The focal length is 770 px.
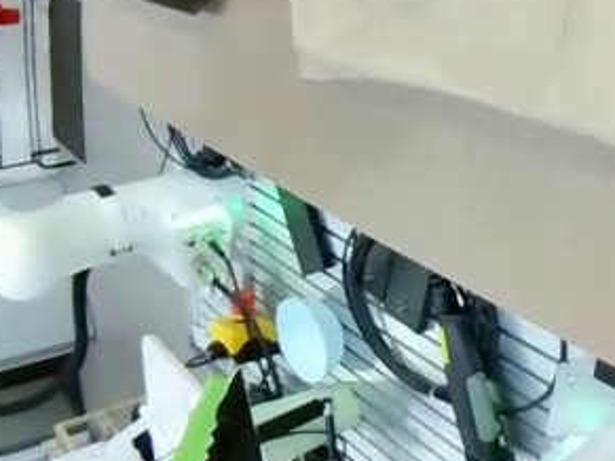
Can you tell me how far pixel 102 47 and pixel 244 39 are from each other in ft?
1.50

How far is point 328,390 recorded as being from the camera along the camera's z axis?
39.60 inches

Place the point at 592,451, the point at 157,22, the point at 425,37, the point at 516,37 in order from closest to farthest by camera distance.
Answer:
1. the point at 516,37
2. the point at 425,37
3. the point at 592,451
4. the point at 157,22

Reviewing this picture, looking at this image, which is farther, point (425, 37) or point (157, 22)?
point (157, 22)

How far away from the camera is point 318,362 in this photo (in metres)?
0.99

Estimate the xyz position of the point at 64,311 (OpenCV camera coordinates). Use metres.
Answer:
(-1.554, 0.523, 4.716)

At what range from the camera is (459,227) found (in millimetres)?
567

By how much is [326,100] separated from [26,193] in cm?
419.6

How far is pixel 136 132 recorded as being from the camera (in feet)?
11.46

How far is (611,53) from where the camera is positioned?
402mm

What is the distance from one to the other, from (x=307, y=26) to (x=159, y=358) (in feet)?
3.21

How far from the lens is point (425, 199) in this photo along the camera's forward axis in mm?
591

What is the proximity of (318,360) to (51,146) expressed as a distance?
393.0 cm

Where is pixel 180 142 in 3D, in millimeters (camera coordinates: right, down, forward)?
(-199, -132, 1176)

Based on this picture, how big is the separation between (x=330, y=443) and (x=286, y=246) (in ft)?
0.91

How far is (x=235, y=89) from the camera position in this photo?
0.81 metres

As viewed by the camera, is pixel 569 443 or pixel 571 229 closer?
pixel 571 229

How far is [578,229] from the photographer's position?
0.47 meters

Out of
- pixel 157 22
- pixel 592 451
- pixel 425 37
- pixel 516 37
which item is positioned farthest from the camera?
pixel 157 22

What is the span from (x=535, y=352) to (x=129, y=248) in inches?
25.02

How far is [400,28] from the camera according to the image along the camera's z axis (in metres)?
0.55

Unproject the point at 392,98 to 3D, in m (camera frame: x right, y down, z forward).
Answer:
(0.066, -0.104, 0.598)

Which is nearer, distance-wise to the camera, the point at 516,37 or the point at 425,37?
the point at 516,37
